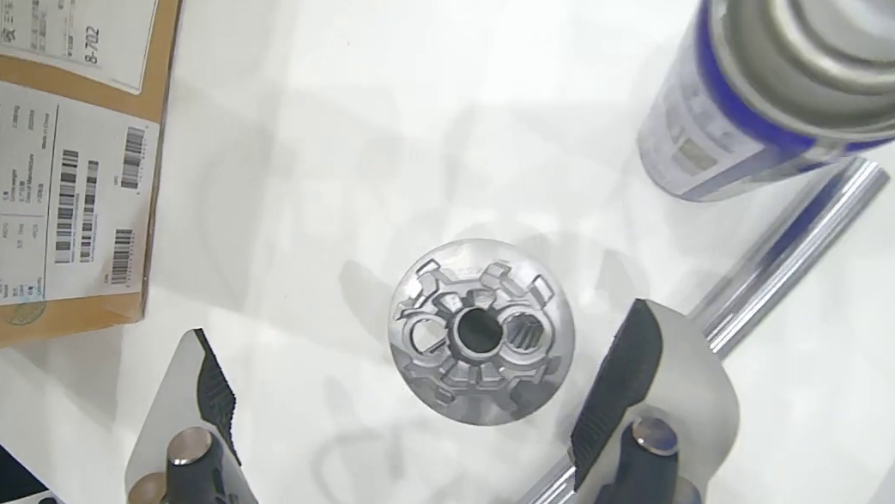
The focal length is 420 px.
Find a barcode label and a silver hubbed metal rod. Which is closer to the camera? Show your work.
Barcode label: at (68, 182), depth ≈ 19.9 cm
Silver hubbed metal rod: at (845, 188), depth ≈ 13.1 cm
Comparison: 13.1 < 19.9
Answer: silver hubbed metal rod
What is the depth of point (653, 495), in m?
0.07
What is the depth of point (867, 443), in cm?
14.4
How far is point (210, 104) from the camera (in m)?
0.22
